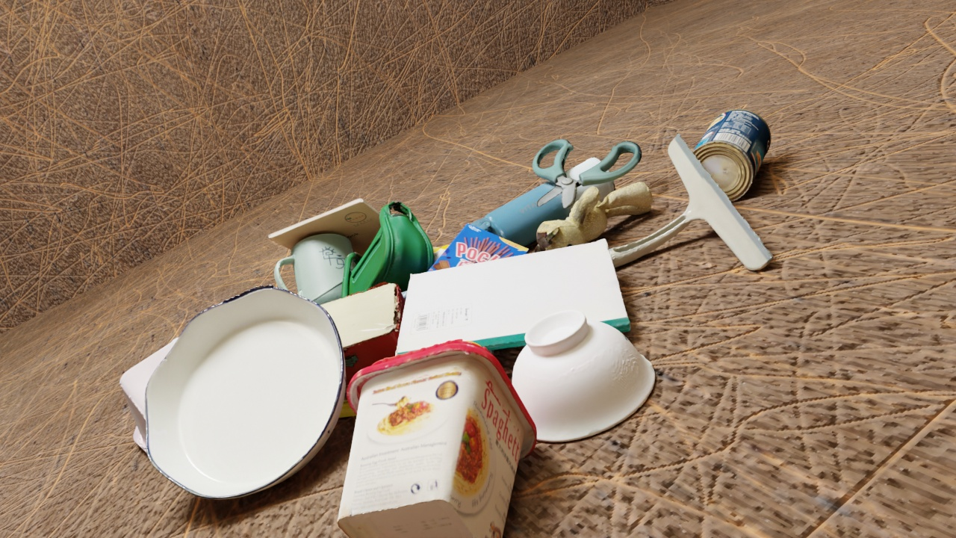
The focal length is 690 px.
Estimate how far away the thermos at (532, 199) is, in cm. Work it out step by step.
Edges: (479, 227), (599, 160)
Physical size across the line of sight: about 18.4 cm
Size in pixels = sqrt((599 - 479)^2 + (227 - 160)^2) = 137 px
Depth = focal length * physical size / size in pixels = 690 * 18.4 / 137 = 92.7 cm
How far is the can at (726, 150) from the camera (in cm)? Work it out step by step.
Edges: (759, 116), (716, 182)
Physical size across the line of sight: about 9.2 cm
Size in pixels = sqrt((759 - 716)^2 + (182 - 116)^2) = 79 px
Depth = focal length * physical size / size in pixels = 690 * 9.2 / 79 = 80.4 cm
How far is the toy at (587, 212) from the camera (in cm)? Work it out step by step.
Edges: (536, 242), (646, 185)
Physical size across the line of sight: about 14.8 cm
Size in pixels = sqrt((646 - 536)^2 + (242 - 185)^2) = 124 px
Depth = focal length * physical size / size in pixels = 690 * 14.8 / 124 = 82.4 cm
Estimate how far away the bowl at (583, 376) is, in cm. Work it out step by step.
Edges: (511, 376), (655, 376)
Physical size across the line of sight: about 11.3 cm
Size in pixels = 655 - 511 = 144 px
Depth = focal length * physical size / size in pixels = 690 * 11.3 / 144 = 54.1 cm
